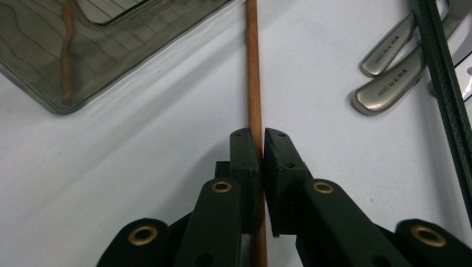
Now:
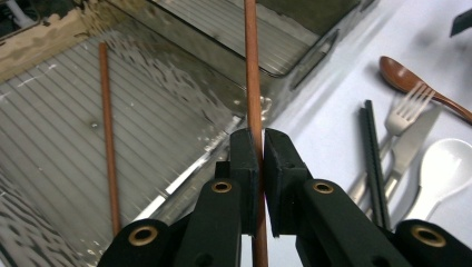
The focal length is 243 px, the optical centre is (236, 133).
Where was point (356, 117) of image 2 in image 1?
out of view
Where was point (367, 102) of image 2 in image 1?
out of view
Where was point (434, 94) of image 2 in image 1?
out of view
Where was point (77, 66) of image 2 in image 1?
out of view
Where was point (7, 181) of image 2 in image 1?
out of view
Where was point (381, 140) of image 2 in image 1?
out of view
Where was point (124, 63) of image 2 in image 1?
out of view
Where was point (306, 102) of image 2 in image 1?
out of view
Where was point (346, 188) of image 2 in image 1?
[385, 32]
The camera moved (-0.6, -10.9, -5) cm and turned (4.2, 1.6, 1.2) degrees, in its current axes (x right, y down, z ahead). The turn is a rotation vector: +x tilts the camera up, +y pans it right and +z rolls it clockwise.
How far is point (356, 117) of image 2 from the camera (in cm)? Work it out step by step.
Match in image 1: out of view, so can't triangulate
Depth ≈ 26.2 cm
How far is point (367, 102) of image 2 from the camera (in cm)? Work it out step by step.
Match in image 1: out of view, so can't triangulate
Depth ≈ 25.9 cm
